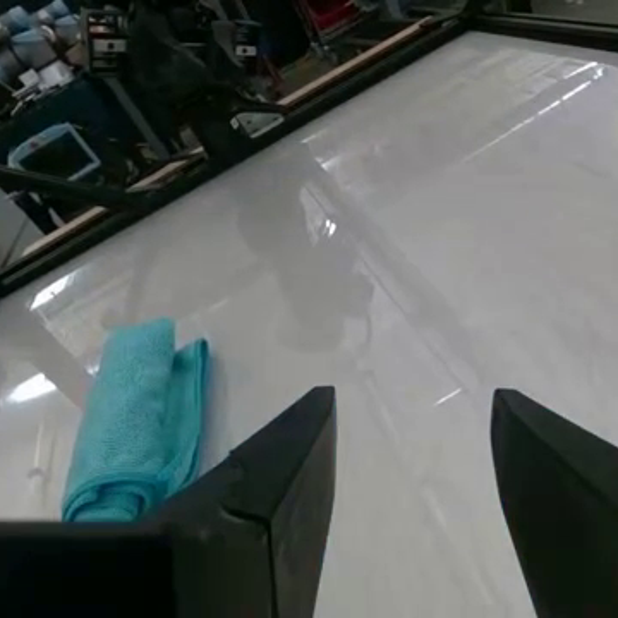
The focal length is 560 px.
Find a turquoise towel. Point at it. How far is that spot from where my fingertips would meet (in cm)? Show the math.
Where the fingertips would meet: pixel (420, 407), depth: about 10.9 cm
Turquoise towel: pixel (136, 447), depth: about 31.2 cm
Forward = object depth - fingertip depth = 31.2 - 10.9 = 20.3 cm
Right of the fingertips: about -14.0 cm
Down from the fingertips: about 5.7 cm
Total distance = sqrt(forward^2 + right^2 + down^2) = sqrt(20.3^2 + (-14.0)^2 + 5.7^2) = 25.3 cm
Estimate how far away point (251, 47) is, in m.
0.603
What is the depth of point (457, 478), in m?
0.251
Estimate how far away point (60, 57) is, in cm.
240.7
